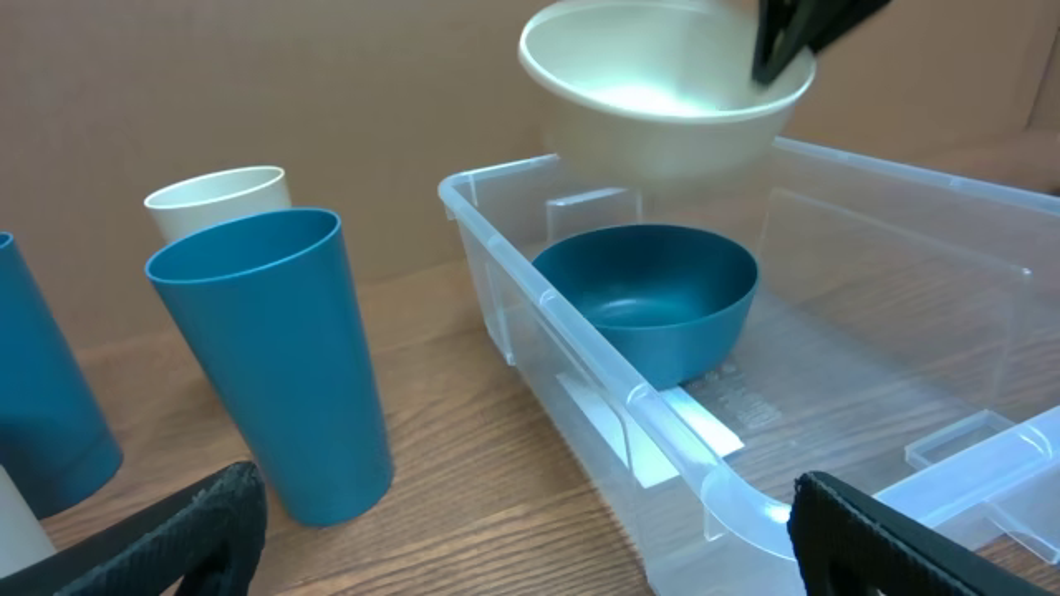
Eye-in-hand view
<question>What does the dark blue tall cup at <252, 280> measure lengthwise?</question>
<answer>7.0 in</answer>
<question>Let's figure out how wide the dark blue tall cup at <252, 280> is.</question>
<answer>3.0 in</answer>
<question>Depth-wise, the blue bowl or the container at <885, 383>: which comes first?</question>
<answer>The container</answer>
